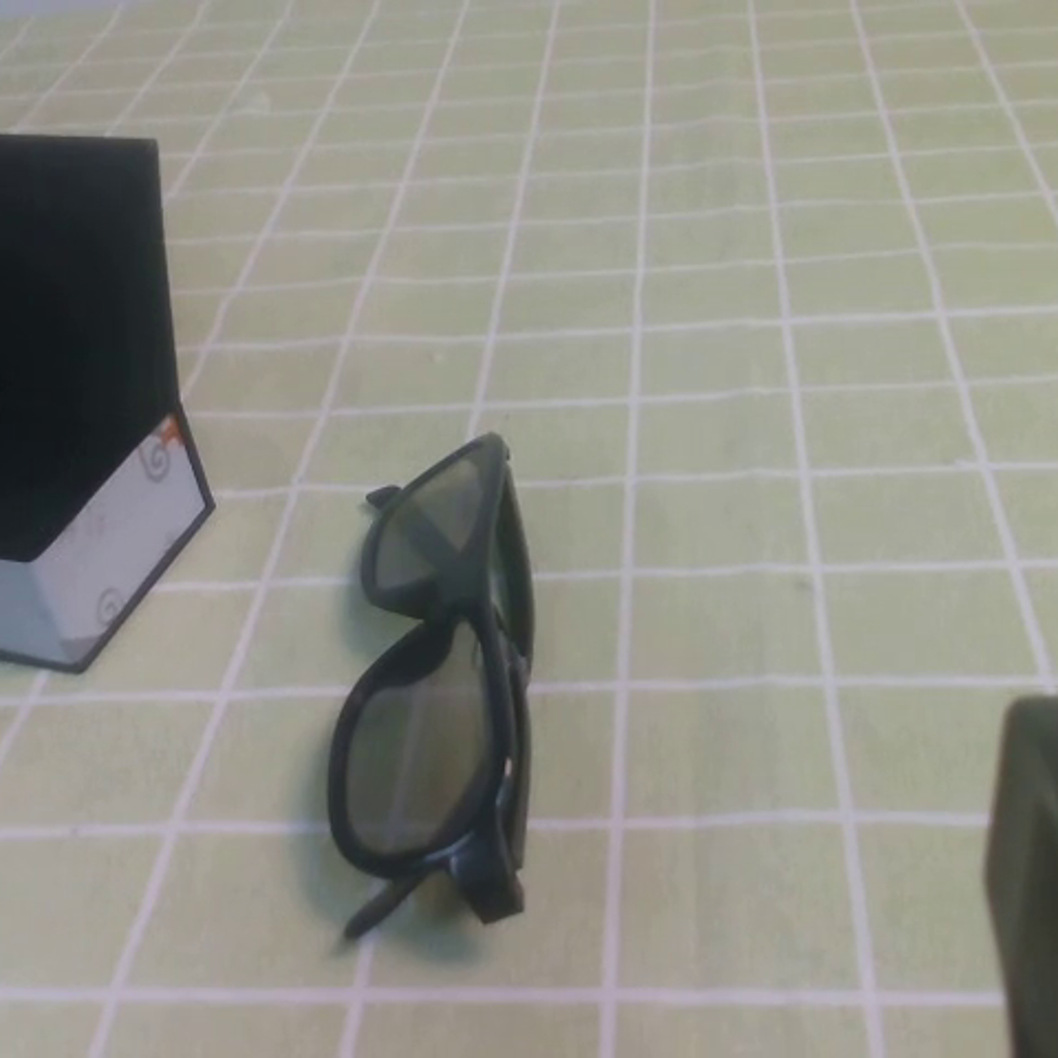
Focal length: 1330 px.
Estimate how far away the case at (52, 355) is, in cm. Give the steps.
Real size ≈ 13.2 cm
Opposite edges: (52, 137), (52, 666)
Apparent size = 666 - 137 = 529 px
Distance = focal length × real size / apparent size = 1330 × 13.2 / 529 = 33.2 cm
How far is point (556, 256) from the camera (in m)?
0.477
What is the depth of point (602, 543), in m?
0.356
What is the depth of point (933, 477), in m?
0.361
